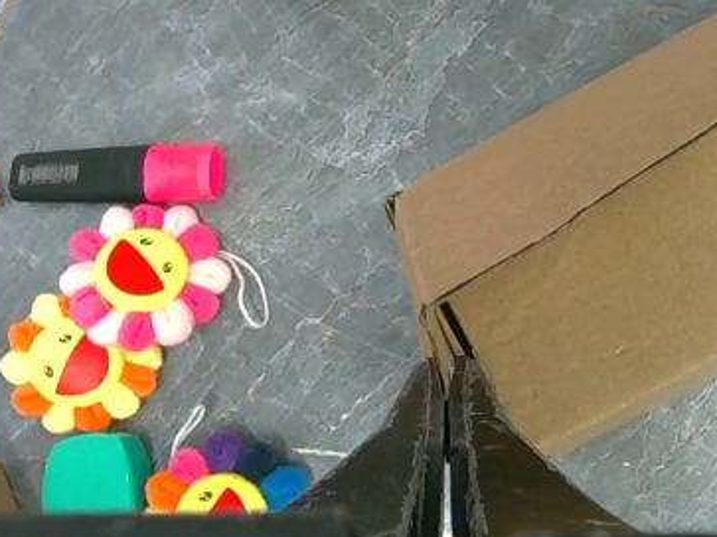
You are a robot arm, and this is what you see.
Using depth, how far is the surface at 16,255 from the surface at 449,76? 22.6 cm
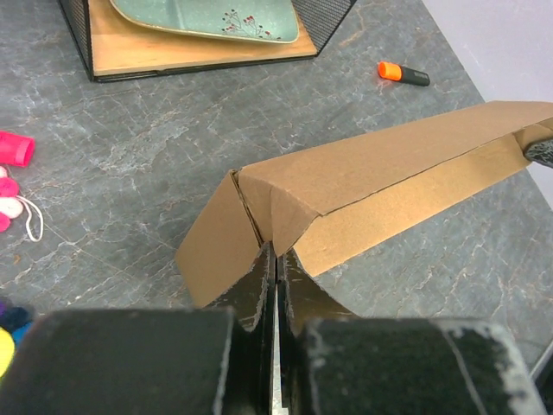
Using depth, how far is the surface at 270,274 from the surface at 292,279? 1.0 cm
